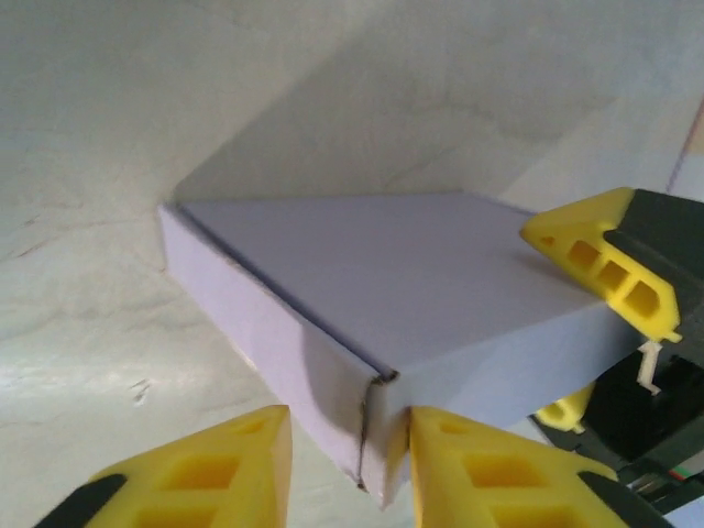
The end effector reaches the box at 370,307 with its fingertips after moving 6mm to the right, 14mm up and 27mm forward.
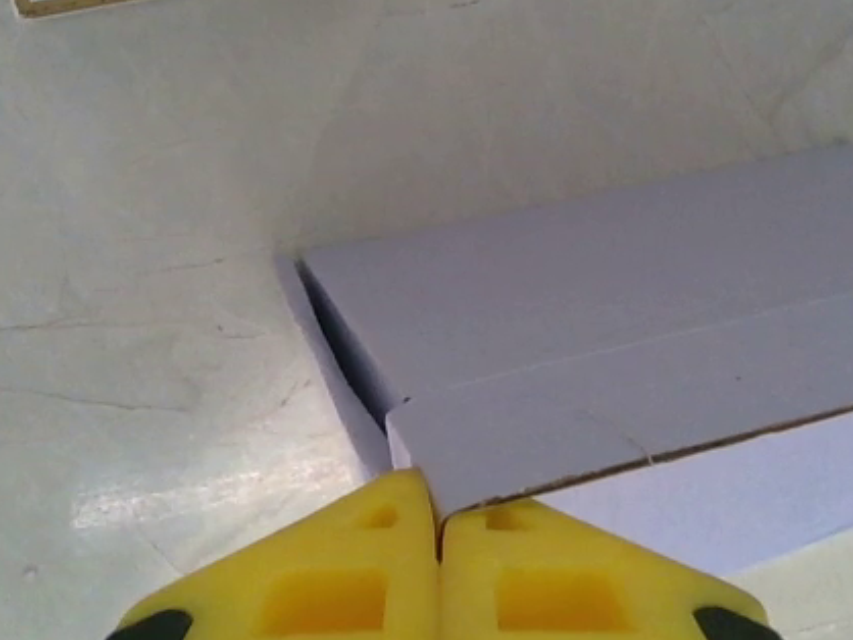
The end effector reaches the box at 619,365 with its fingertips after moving 26mm to the right, 2mm up and 28mm forward.
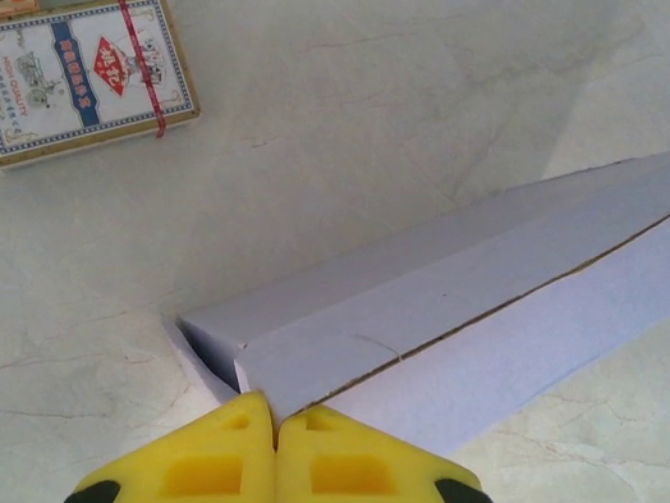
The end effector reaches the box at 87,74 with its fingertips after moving 77mm to the left, 42mm up and 149mm forward.
